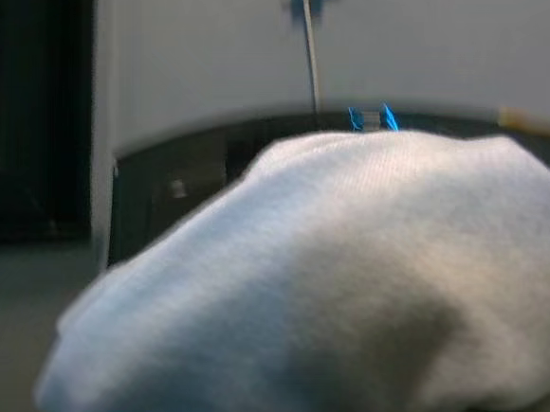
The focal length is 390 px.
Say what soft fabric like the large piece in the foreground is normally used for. Soft fabric like this is normally used for clothing or for covering and wiping things.
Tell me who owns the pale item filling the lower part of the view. I can't tell who owns it from the photo.
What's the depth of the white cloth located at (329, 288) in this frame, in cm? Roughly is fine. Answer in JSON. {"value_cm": 5}
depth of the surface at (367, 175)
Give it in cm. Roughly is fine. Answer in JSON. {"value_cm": 6}
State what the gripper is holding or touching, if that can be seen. Can't tell; no gripper is clearly visible
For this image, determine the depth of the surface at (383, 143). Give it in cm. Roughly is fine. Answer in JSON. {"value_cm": 7}
